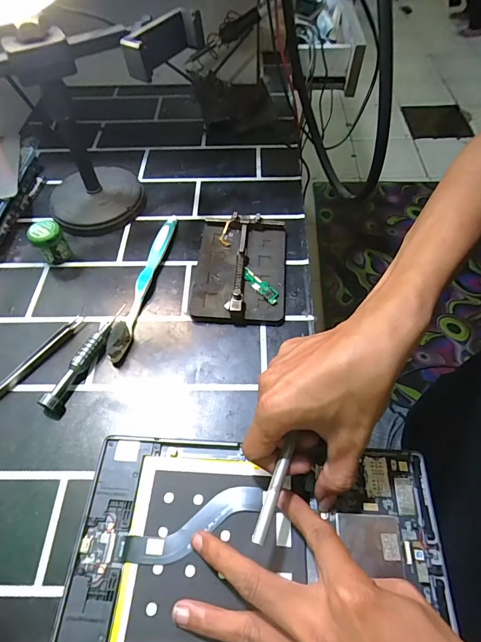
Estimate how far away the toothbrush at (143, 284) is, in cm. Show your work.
Edges: (170, 217), (113, 365)
Real size across the view ≈ 15.7 cm
Size in the image = √((170 − 113)² + (365 − 217)²) = 159 px
Focal length ≈ 380 px
Distance = focal length × real size / size in the image = 380 × 15.7 / 159 = 37.5 cm
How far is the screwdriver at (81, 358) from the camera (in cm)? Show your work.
Edges: (125, 304), (43, 409)
Real size across the view ≈ 11.7 cm
Size in the image = √((125 − 43)² + (409 − 304)²) = 133 px
Distance = focal length × real size / size in the image = 380 × 11.7 / 133 = 33.4 cm
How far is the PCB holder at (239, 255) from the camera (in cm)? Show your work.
Edges: (237, 214), (237, 323)
Real size across the view ≈ 11.1 cm
Size in the image = 323 − 214 = 109 px
Distance = focal length × real size / size in the image = 380 × 11.1 / 109 = 38.7 cm
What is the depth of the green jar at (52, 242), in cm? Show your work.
Edges: (39, 221), (57, 265)
Real size across the view ≈ 4.9 cm
Size in the image = √((57 − 39)² + (265 − 221)²) = 48 px
Distance = focal length × real size / size in the image = 380 × 4.9 / 48 = 38.8 cm
